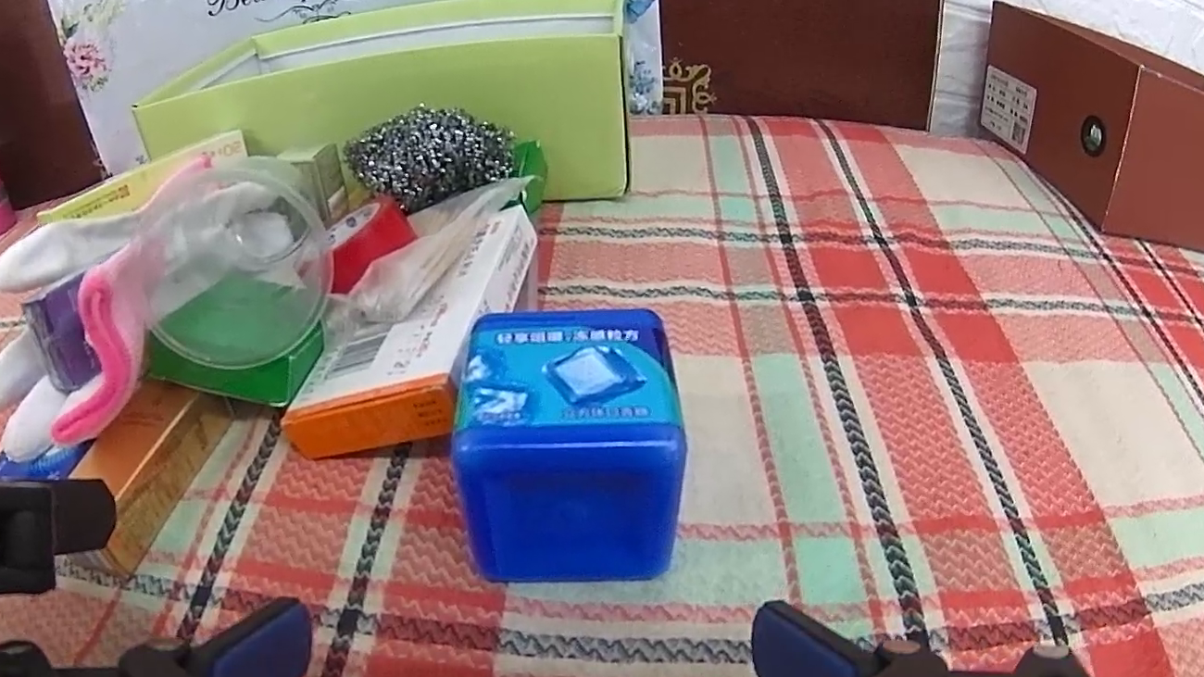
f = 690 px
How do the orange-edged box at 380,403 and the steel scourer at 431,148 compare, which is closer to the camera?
orange-edged box
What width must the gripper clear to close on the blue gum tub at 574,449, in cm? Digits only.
5.2
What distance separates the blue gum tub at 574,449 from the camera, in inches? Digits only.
5.9
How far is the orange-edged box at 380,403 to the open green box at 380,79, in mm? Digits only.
191
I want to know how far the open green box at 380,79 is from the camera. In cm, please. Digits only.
29.7
